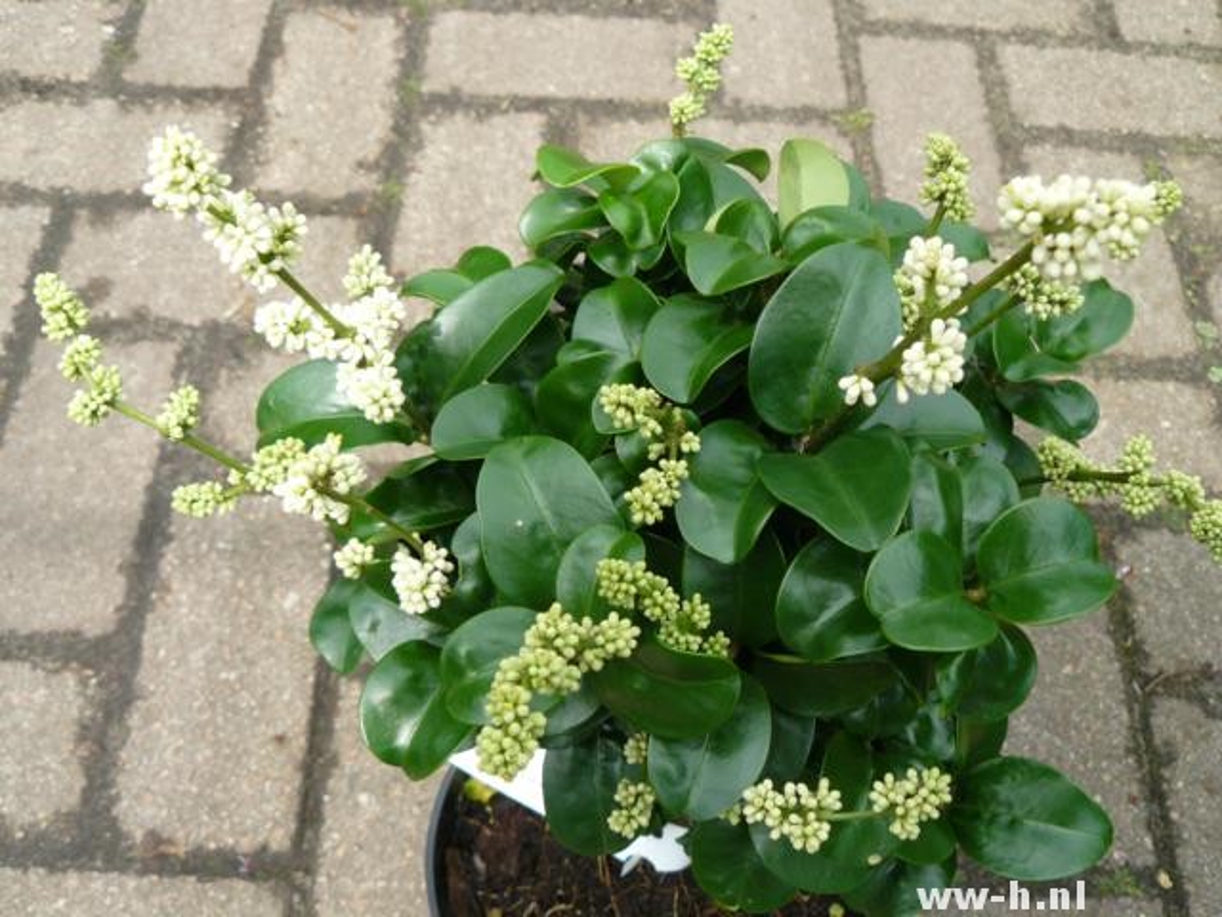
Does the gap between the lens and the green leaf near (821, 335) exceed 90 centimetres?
nope
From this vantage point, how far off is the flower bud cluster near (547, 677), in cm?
The flower bud cluster near (547, 677) sits about 54.1 centimetres away.
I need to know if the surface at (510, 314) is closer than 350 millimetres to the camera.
nope
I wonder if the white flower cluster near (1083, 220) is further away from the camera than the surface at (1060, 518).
nope
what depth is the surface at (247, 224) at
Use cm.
Roughly 59.3 centimetres.
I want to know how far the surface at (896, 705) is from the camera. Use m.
The camera is 0.640 metres from the surface at (896, 705).
